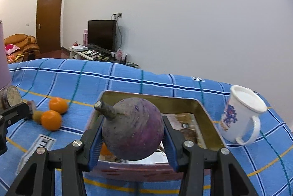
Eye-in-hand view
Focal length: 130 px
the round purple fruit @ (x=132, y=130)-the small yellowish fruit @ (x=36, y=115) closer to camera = The round purple fruit
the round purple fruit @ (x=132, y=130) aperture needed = 4.7 centimeters
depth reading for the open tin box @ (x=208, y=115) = 20.1 centimeters
